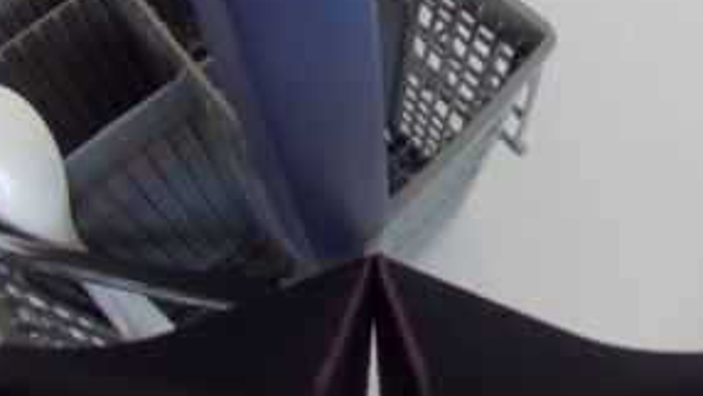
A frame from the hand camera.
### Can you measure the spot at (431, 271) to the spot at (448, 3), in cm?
Approximately 11.2 centimeters.

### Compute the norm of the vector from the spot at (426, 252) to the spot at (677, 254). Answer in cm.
Approximately 11.9 centimeters.

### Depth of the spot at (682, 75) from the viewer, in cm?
Approximately 26.6 centimeters.

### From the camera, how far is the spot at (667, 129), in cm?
Approximately 25.2 centimeters.

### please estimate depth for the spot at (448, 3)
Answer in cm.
Approximately 15.8 centimeters.

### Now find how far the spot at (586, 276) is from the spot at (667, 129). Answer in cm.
Approximately 9.5 centimeters.

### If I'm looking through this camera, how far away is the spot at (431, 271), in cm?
Approximately 22.7 centimeters.

